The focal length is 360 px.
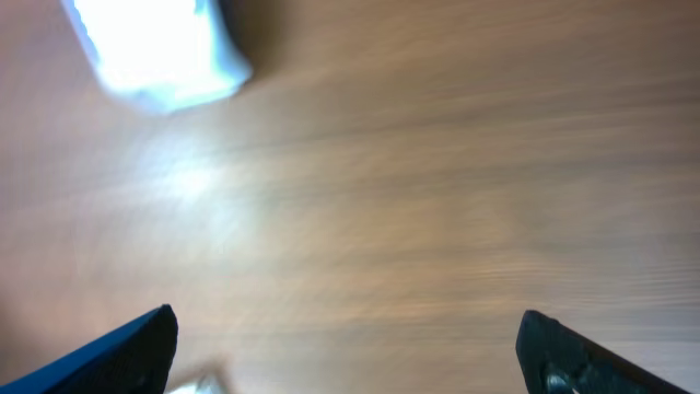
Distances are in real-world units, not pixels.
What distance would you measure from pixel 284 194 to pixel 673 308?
30.6 centimetres

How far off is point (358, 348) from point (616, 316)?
0.654 feet

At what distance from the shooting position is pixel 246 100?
1.008 feet

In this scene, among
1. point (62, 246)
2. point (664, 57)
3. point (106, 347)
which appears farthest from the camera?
point (62, 246)

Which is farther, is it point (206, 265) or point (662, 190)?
point (206, 265)

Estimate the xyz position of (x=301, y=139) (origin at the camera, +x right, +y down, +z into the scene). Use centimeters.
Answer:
(-3.8, -4.8, 30.0)

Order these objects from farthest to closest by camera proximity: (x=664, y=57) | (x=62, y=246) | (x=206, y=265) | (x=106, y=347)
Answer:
1. (x=62, y=246)
2. (x=206, y=265)
3. (x=664, y=57)
4. (x=106, y=347)

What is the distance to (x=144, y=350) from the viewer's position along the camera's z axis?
0.080m

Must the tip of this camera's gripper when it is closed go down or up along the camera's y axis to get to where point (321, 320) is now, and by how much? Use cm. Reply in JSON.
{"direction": "down", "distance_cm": 7.2}

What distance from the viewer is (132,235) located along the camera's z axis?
0.335 metres

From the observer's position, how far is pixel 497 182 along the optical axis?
274mm

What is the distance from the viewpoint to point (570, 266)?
26.7cm

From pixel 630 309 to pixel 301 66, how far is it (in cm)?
31.7

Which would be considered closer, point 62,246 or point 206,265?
point 206,265

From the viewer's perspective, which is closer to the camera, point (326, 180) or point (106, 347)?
point (106, 347)

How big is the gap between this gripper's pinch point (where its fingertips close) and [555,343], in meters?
0.049

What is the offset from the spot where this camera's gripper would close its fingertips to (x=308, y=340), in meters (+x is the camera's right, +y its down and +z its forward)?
(-0.032, 0.091, 0.212)

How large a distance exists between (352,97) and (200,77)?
0.405 feet

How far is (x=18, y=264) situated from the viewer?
361 millimetres

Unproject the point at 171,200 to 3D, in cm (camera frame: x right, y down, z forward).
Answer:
(-16.1, 0.5, 32.5)

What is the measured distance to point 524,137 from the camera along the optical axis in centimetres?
26.9

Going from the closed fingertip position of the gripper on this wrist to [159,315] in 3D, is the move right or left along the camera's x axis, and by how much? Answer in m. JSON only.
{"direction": "left", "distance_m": 0.046}

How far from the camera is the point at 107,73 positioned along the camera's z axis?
0.266m

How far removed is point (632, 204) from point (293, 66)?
0.282m

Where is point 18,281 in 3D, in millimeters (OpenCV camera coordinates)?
(-338, 88, 362)

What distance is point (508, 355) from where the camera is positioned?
278mm

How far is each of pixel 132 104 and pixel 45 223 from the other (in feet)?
0.509
